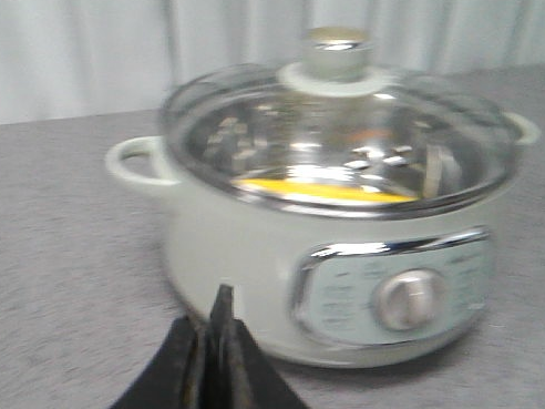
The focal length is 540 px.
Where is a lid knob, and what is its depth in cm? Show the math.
Position in the image: (336, 55)
Edges: (305, 50), (369, 58)
Apparent size = √((369 - 305)² + (58 - 50)²) = 64 px
Physical size ≈ 4.0 cm
Depth = focal length × physical size / apparent size = 540 × 4.0 / 64 = 33.8 cm
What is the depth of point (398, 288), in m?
0.293
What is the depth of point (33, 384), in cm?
36.2
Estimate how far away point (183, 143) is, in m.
0.362
